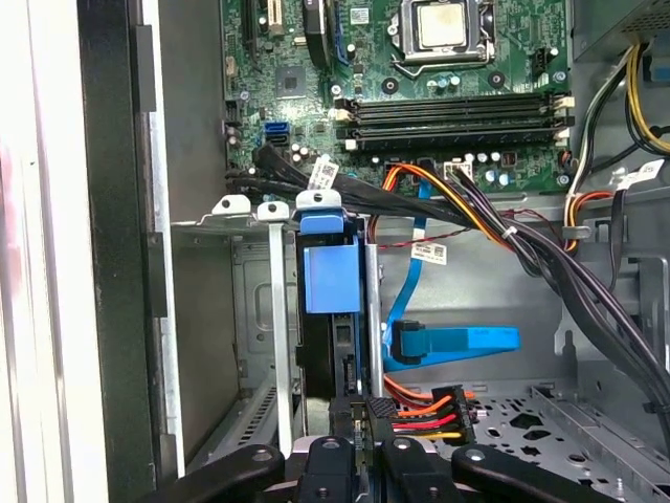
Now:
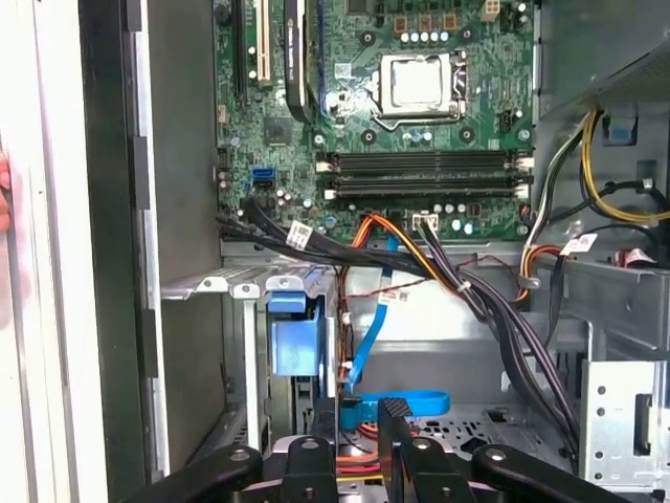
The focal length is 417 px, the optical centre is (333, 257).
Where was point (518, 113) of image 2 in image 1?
[553, 51]
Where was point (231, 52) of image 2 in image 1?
[239, 1]
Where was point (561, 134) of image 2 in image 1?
[597, 78]
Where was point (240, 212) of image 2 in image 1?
[252, 170]
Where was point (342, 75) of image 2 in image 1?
[359, 21]
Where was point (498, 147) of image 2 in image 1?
[532, 90]
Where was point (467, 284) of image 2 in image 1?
[513, 229]
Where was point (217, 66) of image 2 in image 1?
[223, 17]
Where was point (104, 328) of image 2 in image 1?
[101, 254]
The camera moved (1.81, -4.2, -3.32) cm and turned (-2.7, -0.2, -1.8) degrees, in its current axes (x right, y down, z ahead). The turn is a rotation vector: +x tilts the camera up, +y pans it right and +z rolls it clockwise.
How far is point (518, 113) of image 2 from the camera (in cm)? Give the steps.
Same point in image 1: (553, 51)
Lens distortion: small
Without the rotation = (553, 51) rotated by (2.7, 0.2, 1.8) degrees = (567, 33)
Disparity in y = 33 - 113 = -80 px
Pixels from centre = 33 - 257 = -224 px
Depth = (focal length · move down - pixels from centre · move ahead) / disparity = (417 · (-4.2) - (-224) · (-3.32)) / (-80) = (-1751.4 - 743.68) / (-80) = -2495.08 / (-80) = 31.2 cm
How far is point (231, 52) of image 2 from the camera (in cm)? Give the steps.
Same point in image 1: (239, 1)
Lens distortion: small
Without the rotation = (239, 1) rotated by (2.7, 0.2, 1.8) degrees = (246, -30)
Disparity in y = -30 - 52 = -82 px
Pixels from centre = -30 - 257 = -287 px
Depth = (focal length · move down - pixels from centre · move ahead) / disparity = (417 · (-4.2) - (-287) · (-3.32)) / (-82) = (-1751.4 - 952.84) / (-82) = -2704.24 / (-82) = 33.0 cm
